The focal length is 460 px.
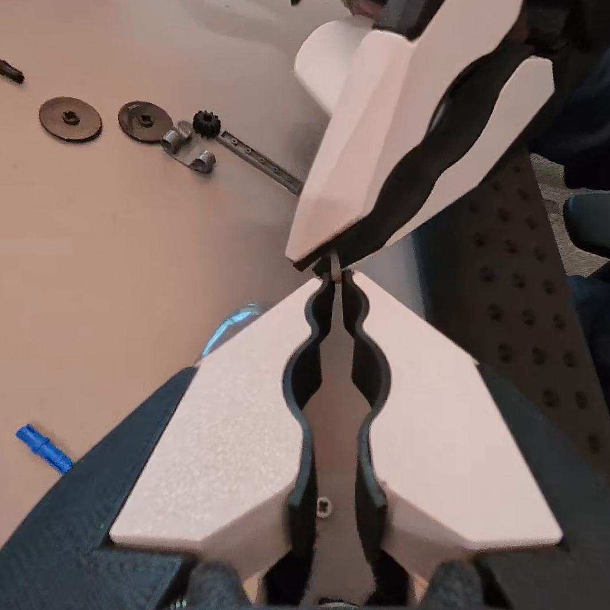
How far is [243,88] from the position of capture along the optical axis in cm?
26.3

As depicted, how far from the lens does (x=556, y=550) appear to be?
0.058 meters

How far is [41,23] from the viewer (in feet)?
0.774

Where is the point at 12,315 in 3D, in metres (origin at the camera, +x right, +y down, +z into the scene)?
(-0.104, 0.005, 0.176)

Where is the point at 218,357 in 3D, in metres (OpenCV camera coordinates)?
(-0.018, 0.012, 0.098)

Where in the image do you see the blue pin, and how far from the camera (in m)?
(44, 448), 0.156 m

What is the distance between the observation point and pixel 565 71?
153 millimetres

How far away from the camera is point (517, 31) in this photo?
149mm

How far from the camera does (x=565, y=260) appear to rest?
1407 millimetres

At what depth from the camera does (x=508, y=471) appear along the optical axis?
2.72 inches

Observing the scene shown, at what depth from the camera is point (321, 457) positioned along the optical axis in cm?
18.9

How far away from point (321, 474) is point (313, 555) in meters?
0.030
